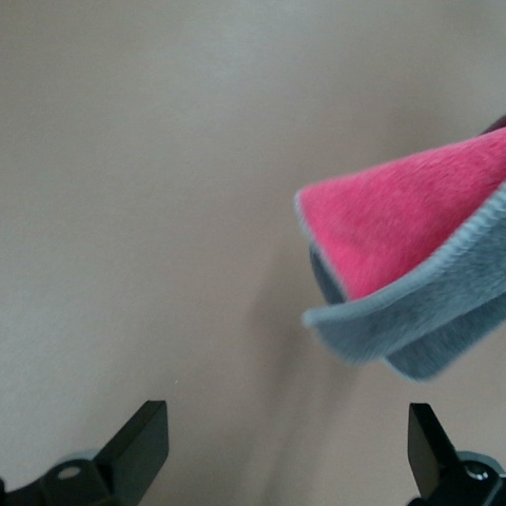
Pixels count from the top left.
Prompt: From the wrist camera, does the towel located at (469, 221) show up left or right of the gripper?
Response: right

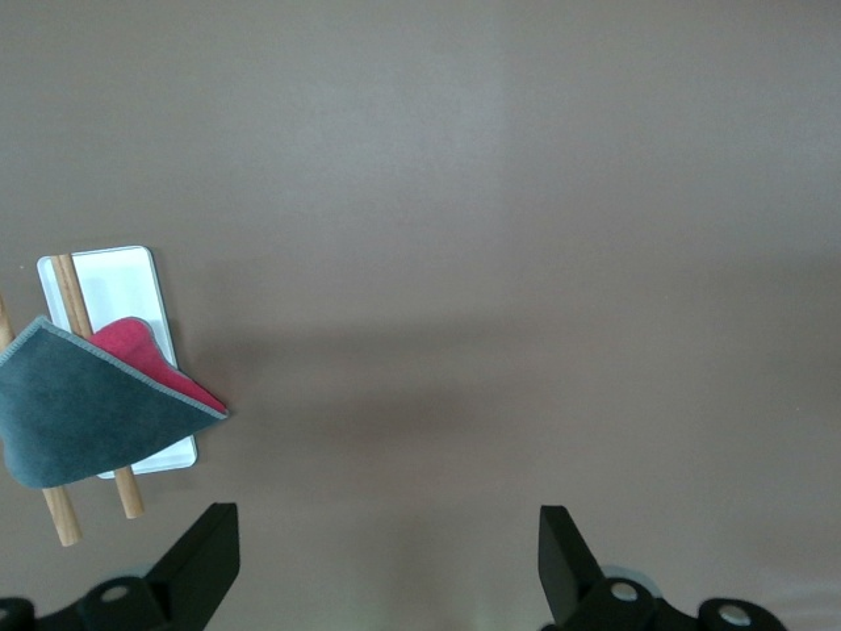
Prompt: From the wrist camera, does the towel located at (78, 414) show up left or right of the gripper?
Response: left

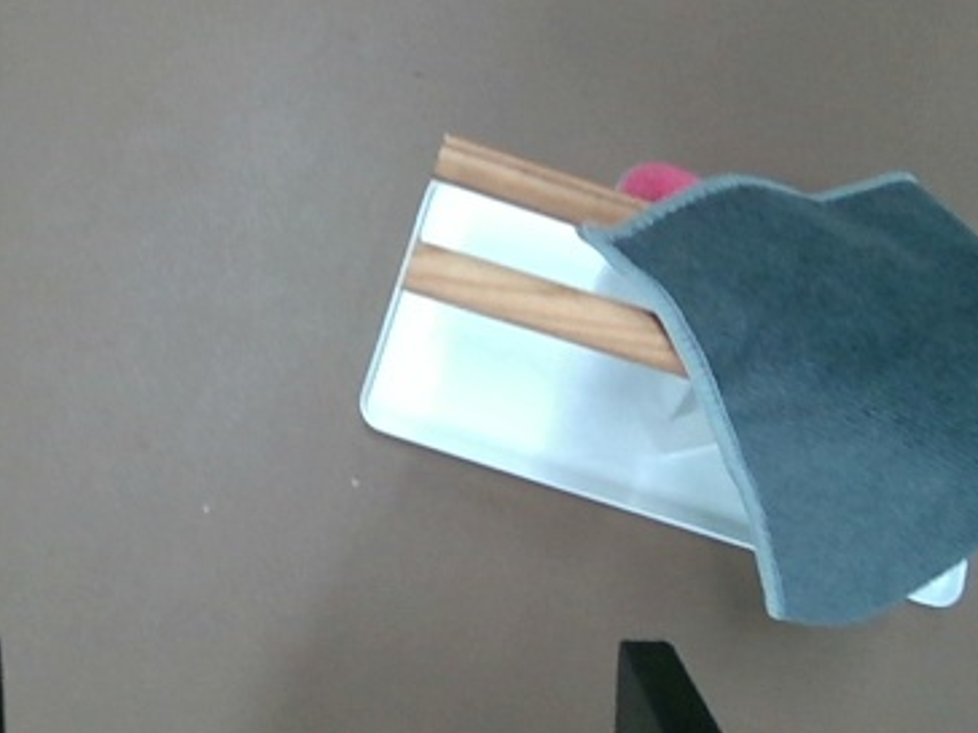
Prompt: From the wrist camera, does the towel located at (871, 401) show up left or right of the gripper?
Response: right

